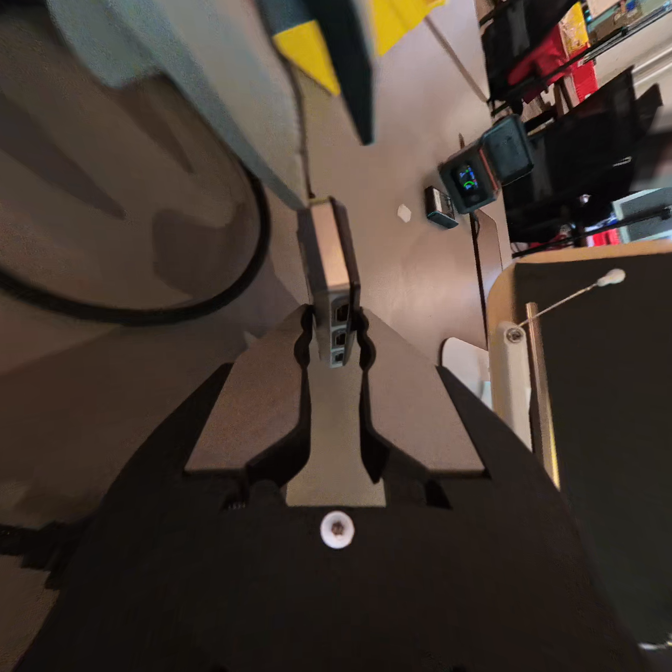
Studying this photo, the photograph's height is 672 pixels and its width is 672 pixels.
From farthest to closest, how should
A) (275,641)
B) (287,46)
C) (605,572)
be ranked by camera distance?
(287,46), (605,572), (275,641)

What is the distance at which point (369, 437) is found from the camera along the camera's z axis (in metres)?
0.072

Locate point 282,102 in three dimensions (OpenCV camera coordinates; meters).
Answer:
(-0.012, -0.053, 0.065)

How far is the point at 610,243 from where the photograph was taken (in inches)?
70.37

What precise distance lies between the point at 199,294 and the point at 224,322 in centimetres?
2.0

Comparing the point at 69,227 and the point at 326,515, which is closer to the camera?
the point at 326,515

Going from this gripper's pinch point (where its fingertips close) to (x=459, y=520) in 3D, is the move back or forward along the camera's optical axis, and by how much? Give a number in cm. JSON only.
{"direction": "back", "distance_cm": 10.2}

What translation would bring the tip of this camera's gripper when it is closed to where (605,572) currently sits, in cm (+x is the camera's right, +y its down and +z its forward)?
(17.9, 17.1, 3.4)

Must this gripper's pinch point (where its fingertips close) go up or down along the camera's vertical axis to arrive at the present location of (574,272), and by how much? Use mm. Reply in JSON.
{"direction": "up", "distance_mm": 38}

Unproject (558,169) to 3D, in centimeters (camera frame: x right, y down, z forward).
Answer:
(125.4, -93.7, 158.7)

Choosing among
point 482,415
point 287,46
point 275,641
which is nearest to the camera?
point 275,641

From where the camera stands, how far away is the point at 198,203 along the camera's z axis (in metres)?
0.165

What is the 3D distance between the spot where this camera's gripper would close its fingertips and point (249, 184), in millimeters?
111

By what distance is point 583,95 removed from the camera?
2.044 m

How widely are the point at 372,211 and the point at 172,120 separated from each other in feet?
0.563

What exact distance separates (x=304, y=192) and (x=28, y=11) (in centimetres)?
17.2

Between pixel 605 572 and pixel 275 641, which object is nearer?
pixel 275 641

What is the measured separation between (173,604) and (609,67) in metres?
8.368

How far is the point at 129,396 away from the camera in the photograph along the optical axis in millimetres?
131

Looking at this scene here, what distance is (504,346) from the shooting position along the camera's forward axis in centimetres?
21.9

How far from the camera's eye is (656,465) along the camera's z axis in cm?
19.0

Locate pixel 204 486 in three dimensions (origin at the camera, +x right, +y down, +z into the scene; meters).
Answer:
(-0.028, 0.032, 0.060)

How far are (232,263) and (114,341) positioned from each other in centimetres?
7.5

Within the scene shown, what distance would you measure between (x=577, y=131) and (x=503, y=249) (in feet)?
5.587

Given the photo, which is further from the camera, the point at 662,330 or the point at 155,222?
the point at 662,330

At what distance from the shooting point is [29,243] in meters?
0.116

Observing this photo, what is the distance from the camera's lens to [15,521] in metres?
0.103
